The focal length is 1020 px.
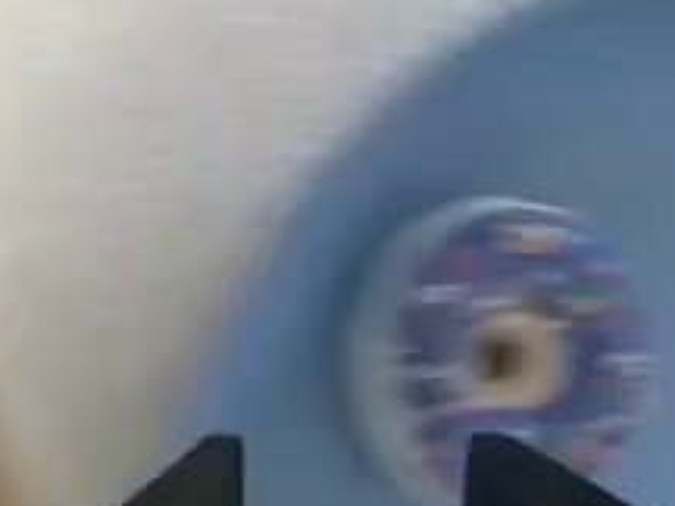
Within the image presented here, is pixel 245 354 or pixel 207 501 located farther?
pixel 245 354

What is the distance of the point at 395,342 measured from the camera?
155mm

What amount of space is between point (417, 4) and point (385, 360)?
0.066m

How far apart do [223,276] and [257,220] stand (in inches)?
0.44

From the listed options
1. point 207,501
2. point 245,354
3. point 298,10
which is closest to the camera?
point 207,501

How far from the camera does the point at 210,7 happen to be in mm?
168

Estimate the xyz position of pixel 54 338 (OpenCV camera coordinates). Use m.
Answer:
(-0.046, 0.014, 0.158)

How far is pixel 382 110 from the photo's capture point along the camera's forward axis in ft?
0.503

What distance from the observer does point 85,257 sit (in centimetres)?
16.0

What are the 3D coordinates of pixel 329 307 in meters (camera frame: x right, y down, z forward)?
(-0.002, 0.009, 0.159)

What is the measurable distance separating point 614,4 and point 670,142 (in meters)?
0.032

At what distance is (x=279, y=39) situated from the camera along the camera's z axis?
17.3cm

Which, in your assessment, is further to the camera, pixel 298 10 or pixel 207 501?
pixel 298 10

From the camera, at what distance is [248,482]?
158 mm

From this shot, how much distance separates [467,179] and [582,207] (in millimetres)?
25

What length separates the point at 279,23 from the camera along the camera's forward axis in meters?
0.173

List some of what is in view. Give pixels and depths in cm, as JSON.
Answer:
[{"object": "mini purple donut", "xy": [501, 348], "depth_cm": 16.6}]

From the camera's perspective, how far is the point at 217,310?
0.554 ft
